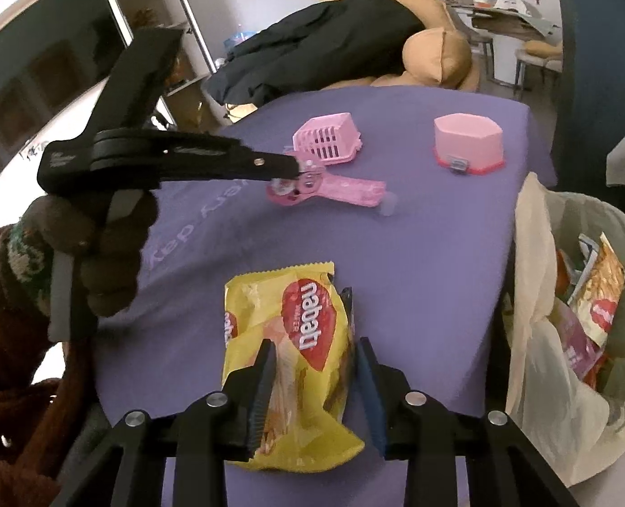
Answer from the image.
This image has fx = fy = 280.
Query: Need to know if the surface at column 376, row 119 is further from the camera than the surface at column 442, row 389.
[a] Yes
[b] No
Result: [a] Yes
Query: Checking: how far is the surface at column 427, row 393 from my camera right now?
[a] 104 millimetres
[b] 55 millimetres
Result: [a] 104 millimetres
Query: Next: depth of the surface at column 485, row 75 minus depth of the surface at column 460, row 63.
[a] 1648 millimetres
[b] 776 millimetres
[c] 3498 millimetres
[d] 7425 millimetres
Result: [a] 1648 millimetres
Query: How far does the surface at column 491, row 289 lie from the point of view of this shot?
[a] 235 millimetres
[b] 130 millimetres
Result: [b] 130 millimetres
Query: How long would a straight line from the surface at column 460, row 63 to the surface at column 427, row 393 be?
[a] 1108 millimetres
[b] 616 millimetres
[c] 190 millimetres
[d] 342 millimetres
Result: [b] 616 millimetres
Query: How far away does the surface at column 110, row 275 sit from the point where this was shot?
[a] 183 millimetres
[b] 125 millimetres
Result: [b] 125 millimetres
